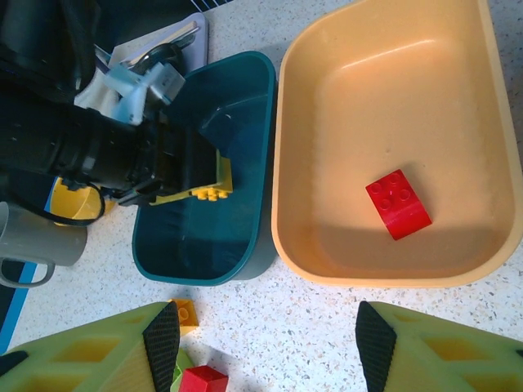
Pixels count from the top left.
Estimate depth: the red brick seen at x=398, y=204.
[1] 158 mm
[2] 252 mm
2
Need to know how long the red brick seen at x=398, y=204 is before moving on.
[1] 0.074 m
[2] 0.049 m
2
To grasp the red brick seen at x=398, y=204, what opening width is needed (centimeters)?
3.1 cm
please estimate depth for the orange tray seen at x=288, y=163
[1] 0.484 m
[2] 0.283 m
2
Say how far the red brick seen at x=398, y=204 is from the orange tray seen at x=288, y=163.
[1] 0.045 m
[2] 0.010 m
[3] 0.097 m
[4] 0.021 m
3
